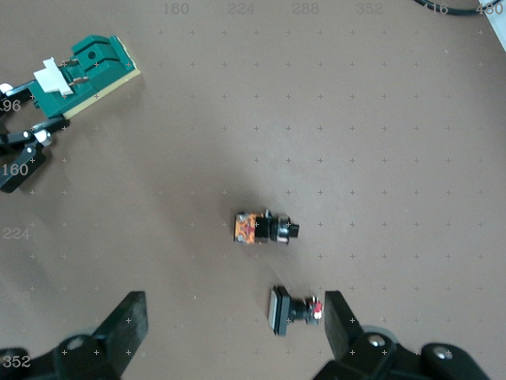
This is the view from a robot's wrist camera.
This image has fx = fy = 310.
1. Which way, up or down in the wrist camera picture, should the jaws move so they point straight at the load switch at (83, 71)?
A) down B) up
B)
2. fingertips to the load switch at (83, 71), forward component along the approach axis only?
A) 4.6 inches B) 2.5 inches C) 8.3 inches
C)
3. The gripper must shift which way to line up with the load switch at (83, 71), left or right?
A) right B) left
B)
